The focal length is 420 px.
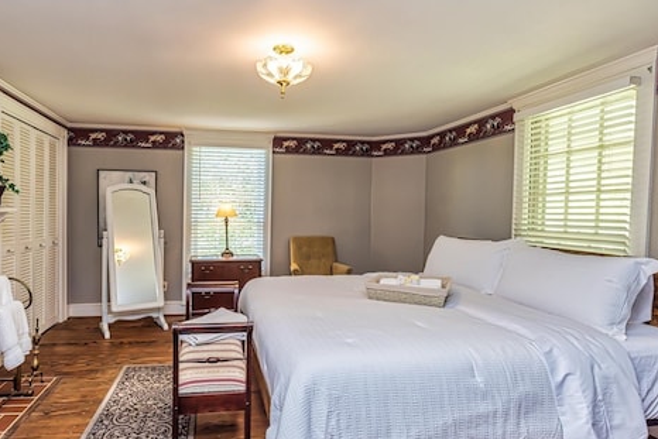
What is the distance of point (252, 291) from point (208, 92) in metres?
1.70

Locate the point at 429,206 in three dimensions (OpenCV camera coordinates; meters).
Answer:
(1.23, -0.16, 5.34)

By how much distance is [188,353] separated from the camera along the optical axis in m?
2.29

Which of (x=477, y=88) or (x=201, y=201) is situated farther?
(x=201, y=201)

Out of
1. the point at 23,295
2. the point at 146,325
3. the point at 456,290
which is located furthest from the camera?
the point at 146,325

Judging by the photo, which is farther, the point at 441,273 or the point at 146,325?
the point at 146,325

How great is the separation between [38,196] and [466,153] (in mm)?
4476

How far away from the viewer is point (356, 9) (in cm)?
204

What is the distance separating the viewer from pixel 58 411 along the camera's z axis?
2.57 meters

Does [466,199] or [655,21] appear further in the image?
[466,199]

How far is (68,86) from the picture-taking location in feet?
10.5

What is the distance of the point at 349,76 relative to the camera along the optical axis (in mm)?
3074

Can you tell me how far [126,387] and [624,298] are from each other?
321 centimetres

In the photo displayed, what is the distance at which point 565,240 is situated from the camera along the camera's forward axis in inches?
134

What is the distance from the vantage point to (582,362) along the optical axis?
1.98 metres

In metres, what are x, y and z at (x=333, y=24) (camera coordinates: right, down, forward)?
(0.02, -1.02, 2.19)

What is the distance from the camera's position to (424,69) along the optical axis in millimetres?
2957

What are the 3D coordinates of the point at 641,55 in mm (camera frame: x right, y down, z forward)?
(1886, -998, 2749)

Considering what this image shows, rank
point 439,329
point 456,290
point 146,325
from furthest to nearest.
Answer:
point 146,325
point 456,290
point 439,329

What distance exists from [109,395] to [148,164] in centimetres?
295

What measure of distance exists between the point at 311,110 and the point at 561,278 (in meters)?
2.58

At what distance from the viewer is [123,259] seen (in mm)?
4389

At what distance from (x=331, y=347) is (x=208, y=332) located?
26.6 inches
